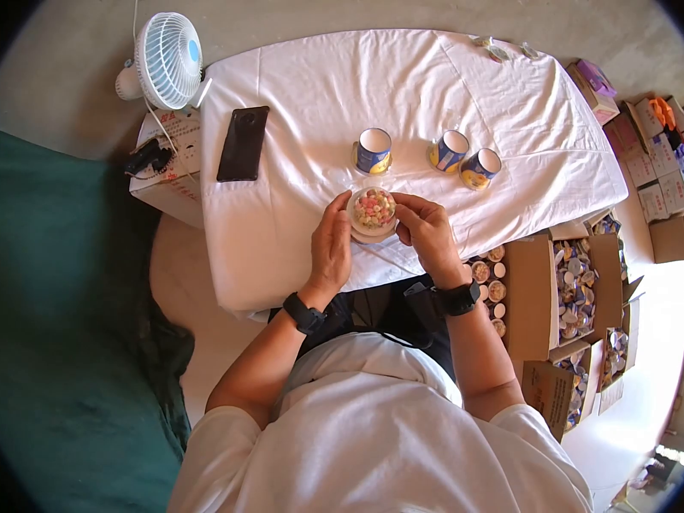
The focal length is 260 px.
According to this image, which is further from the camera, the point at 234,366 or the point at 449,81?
the point at 449,81

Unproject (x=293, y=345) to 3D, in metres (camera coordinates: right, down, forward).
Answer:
(-0.064, 0.116, 0.328)

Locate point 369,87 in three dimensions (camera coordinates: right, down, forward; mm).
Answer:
(53, -345, 455)

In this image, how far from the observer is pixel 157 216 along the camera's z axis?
0.916 metres

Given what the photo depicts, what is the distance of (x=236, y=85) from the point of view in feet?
1.475

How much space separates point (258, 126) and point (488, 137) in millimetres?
457

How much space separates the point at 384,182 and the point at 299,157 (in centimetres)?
14.9

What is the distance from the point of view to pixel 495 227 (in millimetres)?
408

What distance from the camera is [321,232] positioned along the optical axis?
0.333m

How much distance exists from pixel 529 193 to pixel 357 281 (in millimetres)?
396

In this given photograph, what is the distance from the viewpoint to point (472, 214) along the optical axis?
0.411 m

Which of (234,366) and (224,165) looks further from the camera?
(224,165)

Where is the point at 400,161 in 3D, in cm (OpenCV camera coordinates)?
(10.0, -16.4, 42.6)

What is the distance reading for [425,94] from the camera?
455 mm

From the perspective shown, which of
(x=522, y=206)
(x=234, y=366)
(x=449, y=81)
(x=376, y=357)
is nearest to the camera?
(x=234, y=366)

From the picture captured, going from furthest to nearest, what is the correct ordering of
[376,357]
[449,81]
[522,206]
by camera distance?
1. [449,81]
2. [522,206]
3. [376,357]

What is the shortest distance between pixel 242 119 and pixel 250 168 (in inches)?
4.64

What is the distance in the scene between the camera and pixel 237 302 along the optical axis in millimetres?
384

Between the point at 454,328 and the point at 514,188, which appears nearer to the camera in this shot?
the point at 454,328

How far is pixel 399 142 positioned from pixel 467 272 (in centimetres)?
26.8

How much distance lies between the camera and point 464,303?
0.296 meters

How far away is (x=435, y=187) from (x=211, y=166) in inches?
15.80

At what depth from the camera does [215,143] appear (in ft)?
1.390
